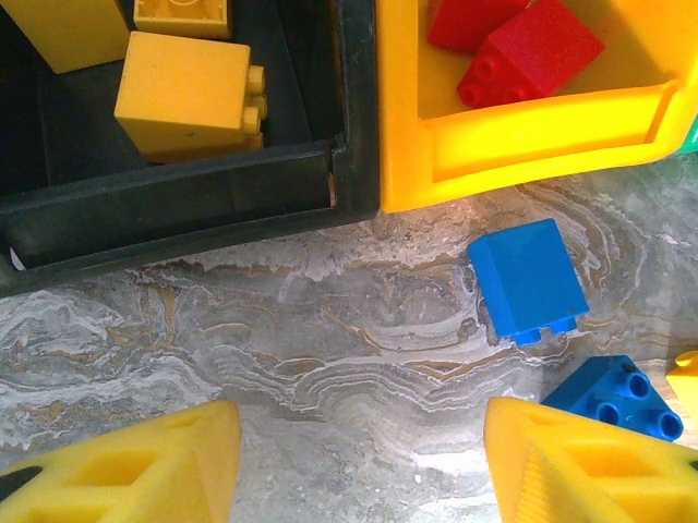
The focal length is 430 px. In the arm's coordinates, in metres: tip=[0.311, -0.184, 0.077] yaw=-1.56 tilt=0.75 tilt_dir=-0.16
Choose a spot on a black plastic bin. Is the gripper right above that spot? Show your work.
Black plastic bin: at (164, 202)
Spot straight below the gripper: (332, 410)
Error right in the image ≈ -0.052 m
Error up in the image ≈ 0.057 m
Image right, in the arm's axes = (cos(yaw), sin(yaw)) = (cos(-1.56), sin(-1.56)) = (0.011, -1.000)
Image up, in the arm's axes = (-sin(yaw), cos(yaw)) = (1.000, 0.011)
Move = error right × image right + error up × image up = -0.052 × (0.011, -1.000) + 0.057 × (1.000, 0.011) = (0.056, 0.053) m
Target = tip + move = (0.311, -0.184) + (0.056, 0.053) = (0.367, -0.131) m
Distance to move = √(0.056² + 0.053²) = 0.077 m
Lined up (within 0.02 m)? 0.077 ≥ 0.02, so no
